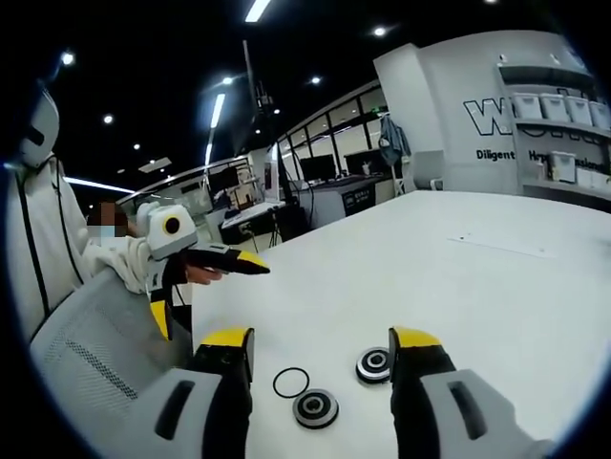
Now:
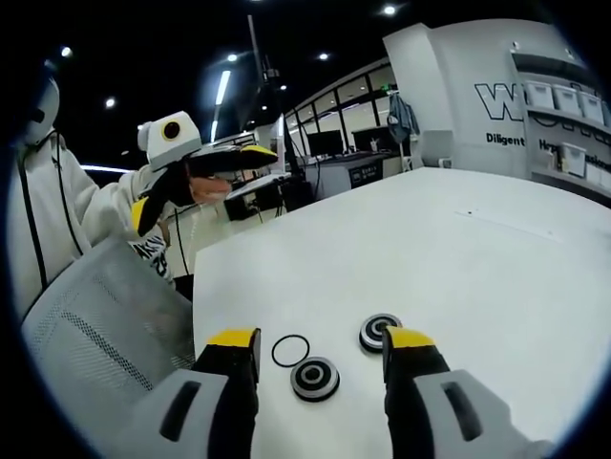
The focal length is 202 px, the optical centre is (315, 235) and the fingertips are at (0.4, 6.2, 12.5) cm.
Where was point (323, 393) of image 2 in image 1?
[324, 421]
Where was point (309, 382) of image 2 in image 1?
[311, 412]
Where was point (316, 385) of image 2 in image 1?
[317, 415]
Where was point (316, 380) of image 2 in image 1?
[317, 410]
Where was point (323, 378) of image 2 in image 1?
[323, 408]
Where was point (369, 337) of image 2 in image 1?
[366, 369]
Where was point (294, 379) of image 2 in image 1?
[296, 409]
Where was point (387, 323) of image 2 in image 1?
[381, 357]
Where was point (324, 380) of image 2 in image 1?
[324, 409]
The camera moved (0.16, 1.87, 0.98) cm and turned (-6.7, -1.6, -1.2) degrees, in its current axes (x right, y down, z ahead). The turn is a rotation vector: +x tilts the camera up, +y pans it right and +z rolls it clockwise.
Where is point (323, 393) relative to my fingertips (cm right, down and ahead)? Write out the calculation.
In image 1: (324, 421)
Lens distortion: too large to triangulate
Depth by eye ≈ 12.6 cm
Right of the camera ≈ 0.6 cm
Down from the camera ≈ 12.7 cm
Offset = (right, down, depth) - fingertips = (0.6, 12.7, 12.6) - (0.4, 6.2, 12.5) = (0.2, 6.5, 0.1) cm
Between the fingers? no
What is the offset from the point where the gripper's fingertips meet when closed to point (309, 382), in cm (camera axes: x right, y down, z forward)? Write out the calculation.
In image 1: (311, 412)
Lens distortion: too large to triangulate
Depth by eye ≈ 13.4 cm
Right of the camera ≈ -0.5 cm
Down from the camera ≈ 12.1 cm
Offset = (right, down, depth) - fingertips = (-0.5, 12.1, 13.4) - (0.4, 6.2, 12.5) = (-0.9, 5.9, 0.9) cm
Between the fingers? no
